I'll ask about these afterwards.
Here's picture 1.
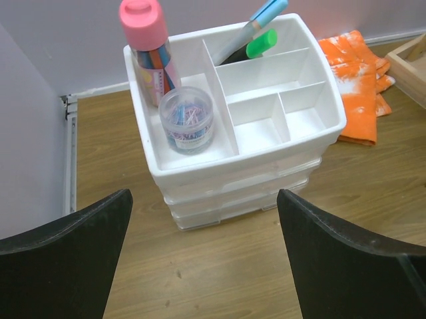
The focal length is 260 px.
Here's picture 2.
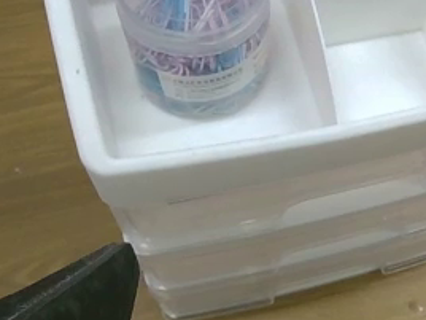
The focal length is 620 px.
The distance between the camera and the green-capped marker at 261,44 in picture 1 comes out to 30 centimeters.
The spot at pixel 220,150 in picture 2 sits 24 centimeters from the camera.
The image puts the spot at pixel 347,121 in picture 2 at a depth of 27 centimeters.
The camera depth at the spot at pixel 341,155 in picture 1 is 54 centimeters.
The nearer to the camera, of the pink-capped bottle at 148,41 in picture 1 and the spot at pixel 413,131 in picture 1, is the pink-capped bottle at 148,41 in picture 1.
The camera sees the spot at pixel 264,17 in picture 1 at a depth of 31 centimeters.
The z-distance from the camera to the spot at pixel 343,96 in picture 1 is 58 centimeters.
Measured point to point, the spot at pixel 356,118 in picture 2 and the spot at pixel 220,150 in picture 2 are 7 centimeters apart.
